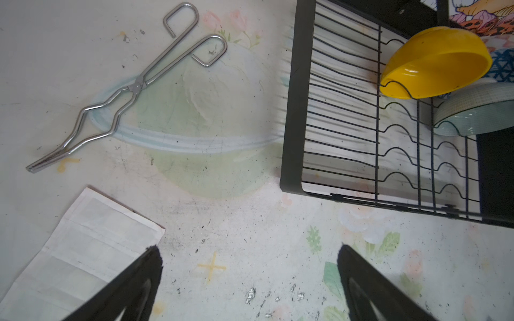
Quick one: lateral offset from the jaws to the yellow bowl at 443,59? [centimetres]
28.3 right
What forward advance puts the fingertips level with the rack at 365,154? [centimetres] Just the number.
19.6
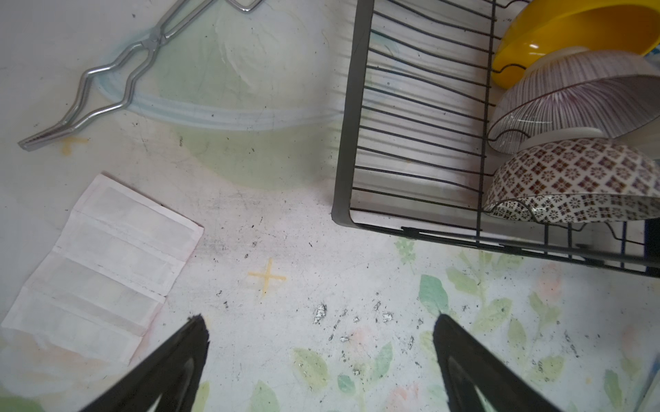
Quick one: lateral offset from the jaws to the yellow bowl at 539,22? [centimetres]
18.6 right
What forward advance puts the fingertips level with the rack at 418,162? [centimetres] Just the number.
17.4
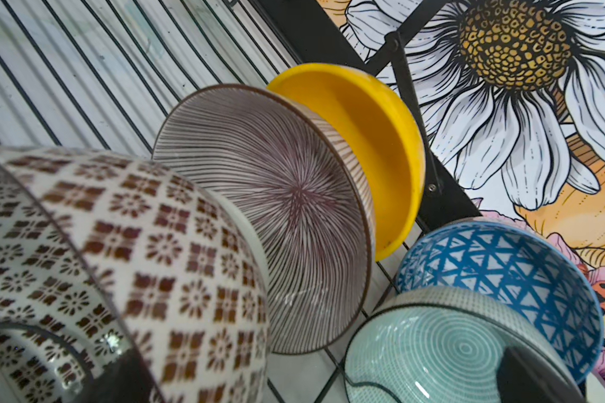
Quick one: lateral offset from the jaws to the patterned bowl at 97,250? [centimetres]
4.2 left
What forward advance puts the fingertips level with the yellow bowl at 343,94? [centimetres] Just the number.
11.6
